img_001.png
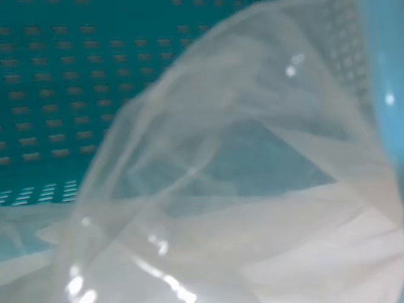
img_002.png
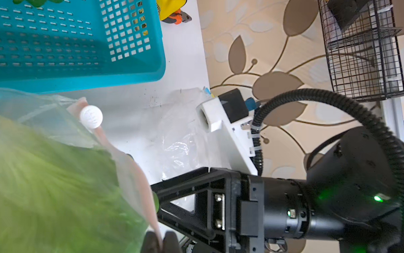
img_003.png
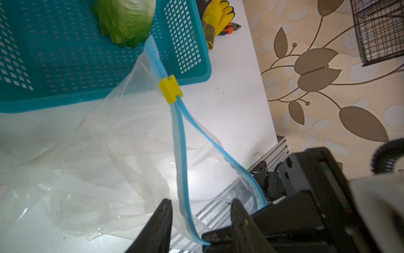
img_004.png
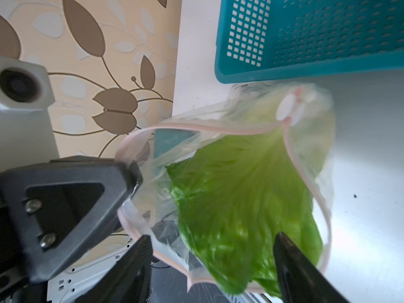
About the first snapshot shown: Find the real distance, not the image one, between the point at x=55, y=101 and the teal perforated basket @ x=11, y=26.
It comes to 1.8 in.
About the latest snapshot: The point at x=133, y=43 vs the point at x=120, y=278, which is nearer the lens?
The point at x=120, y=278.
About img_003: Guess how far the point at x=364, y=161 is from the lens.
It's 20.7 in away.
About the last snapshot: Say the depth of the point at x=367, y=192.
Estimated at 8.5 in.
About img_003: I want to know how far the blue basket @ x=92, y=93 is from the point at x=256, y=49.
My estimate is 28.4 in.
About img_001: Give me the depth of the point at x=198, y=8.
Maybe 12.9 in.
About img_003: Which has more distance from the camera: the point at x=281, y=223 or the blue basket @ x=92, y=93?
I'd go with the blue basket @ x=92, y=93.
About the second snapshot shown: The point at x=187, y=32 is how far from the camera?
Estimated at 24.4 in.
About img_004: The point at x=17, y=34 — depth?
It's about 18.2 in away.
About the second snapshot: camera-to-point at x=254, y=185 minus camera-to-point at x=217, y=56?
-21.9 in, approximately.
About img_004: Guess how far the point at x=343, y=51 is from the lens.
Maybe 9.1 in.
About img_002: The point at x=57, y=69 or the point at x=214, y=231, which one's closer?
The point at x=214, y=231 is closer.
